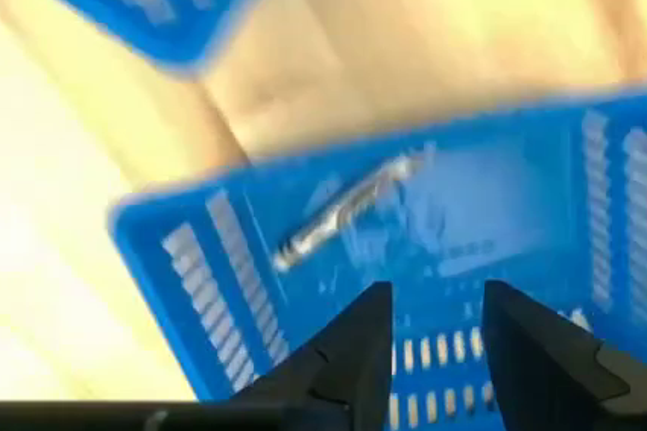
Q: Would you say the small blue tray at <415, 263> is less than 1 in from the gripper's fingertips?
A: No.
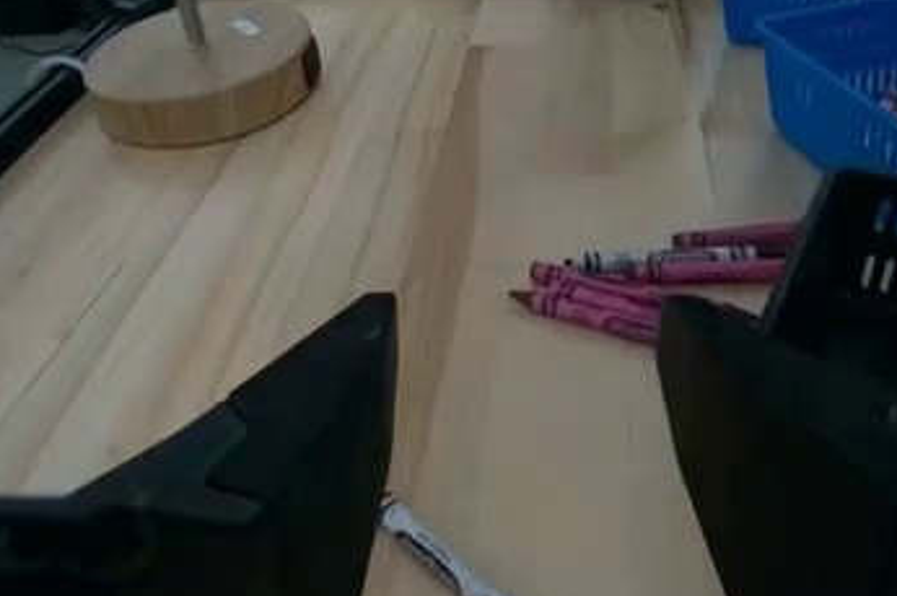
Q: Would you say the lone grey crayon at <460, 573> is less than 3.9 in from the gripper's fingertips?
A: No.
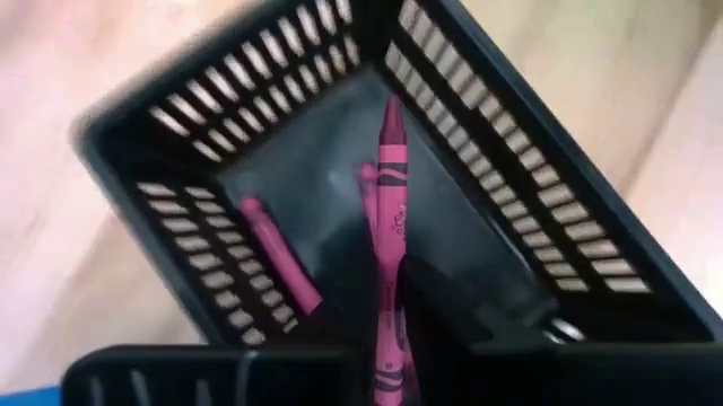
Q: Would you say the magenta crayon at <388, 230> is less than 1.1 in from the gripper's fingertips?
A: Yes.
